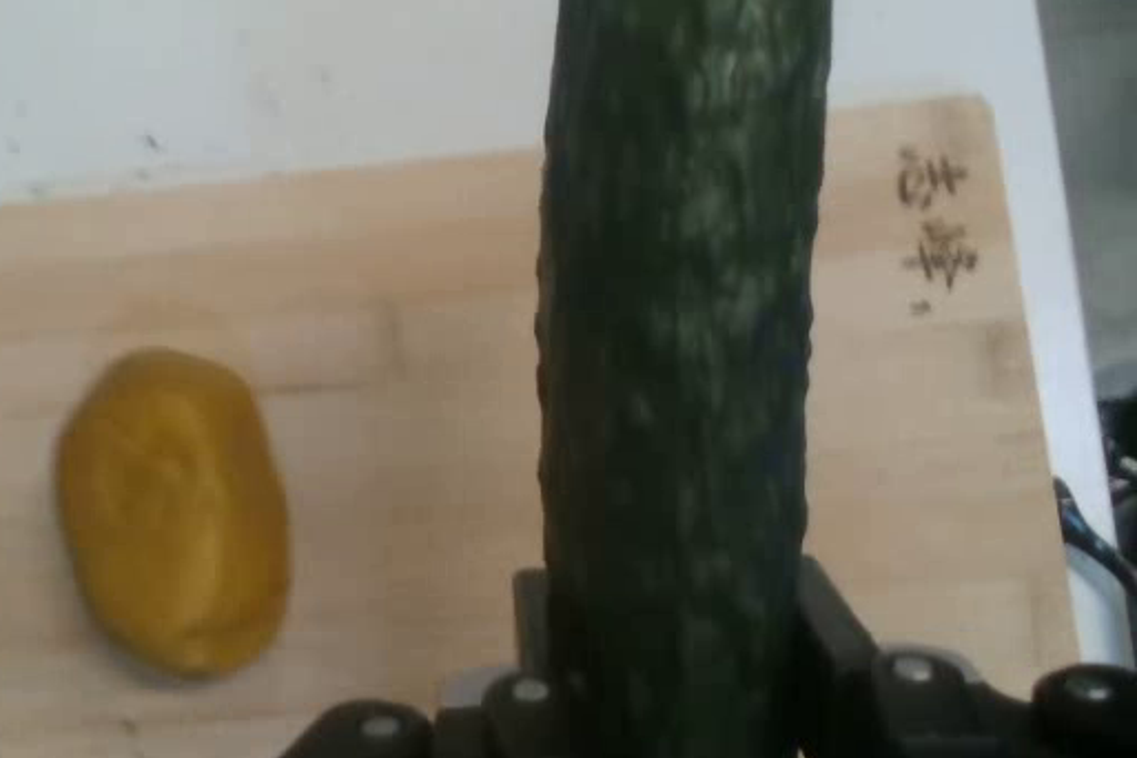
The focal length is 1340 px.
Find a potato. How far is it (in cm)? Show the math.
Pixel: (171, 510)
Edge pixels: (128, 355), (219, 674)
Size in pixels = sqrt((219 - 128)^2 + (674 - 355)^2) = 332 px
Real size: about 9.0 cm
Distance = focal length * real size / size in pixels = 1340 * 9.0 / 332 = 36.3 cm
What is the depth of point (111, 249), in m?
0.41
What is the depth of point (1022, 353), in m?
0.37
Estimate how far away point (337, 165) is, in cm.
41.4
